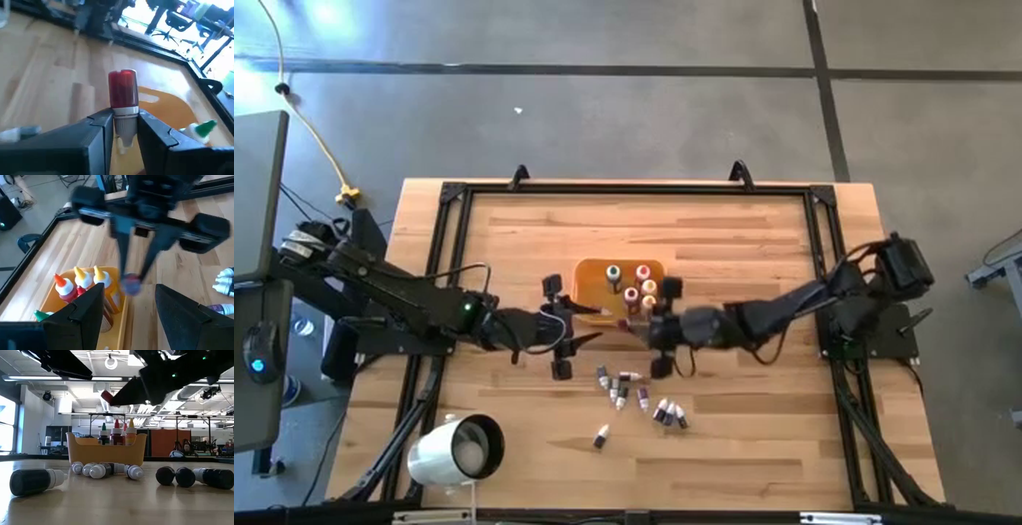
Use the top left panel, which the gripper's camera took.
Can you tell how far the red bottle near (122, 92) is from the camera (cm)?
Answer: Approximately 9.9 cm.
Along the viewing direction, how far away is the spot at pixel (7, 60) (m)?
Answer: Approximately 0.284 m.
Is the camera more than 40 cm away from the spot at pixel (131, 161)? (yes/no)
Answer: No.
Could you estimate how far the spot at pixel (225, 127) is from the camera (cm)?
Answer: Approximately 42.3 cm.
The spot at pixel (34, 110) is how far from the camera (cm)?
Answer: Approximately 23.9 cm.
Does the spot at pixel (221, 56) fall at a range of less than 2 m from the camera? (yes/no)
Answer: No.
